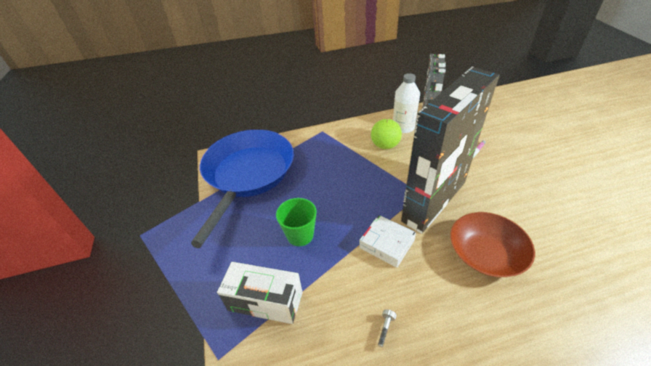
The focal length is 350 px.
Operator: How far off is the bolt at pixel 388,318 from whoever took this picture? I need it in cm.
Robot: 60.2 cm.
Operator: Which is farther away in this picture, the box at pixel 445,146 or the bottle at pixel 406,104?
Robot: The bottle.
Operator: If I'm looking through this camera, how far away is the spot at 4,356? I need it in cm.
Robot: 137.6 cm.
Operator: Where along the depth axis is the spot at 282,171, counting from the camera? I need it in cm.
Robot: 90.4 cm.
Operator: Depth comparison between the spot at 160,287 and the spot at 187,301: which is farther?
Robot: The spot at 160,287.
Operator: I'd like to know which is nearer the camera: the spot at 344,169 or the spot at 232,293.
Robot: The spot at 232,293.
